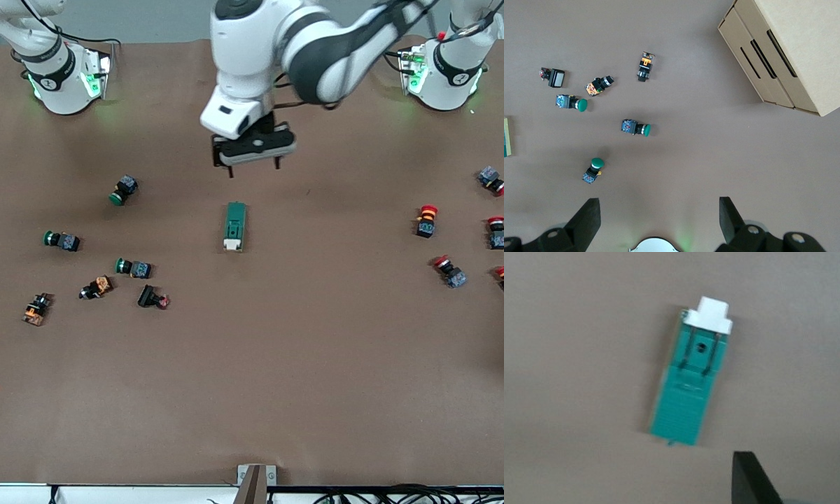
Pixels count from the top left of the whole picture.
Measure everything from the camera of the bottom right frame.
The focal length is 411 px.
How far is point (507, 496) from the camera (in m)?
0.399
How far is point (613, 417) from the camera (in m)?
0.399
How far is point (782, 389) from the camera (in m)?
0.398
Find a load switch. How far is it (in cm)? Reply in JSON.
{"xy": [695, 385], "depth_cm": 36.7}
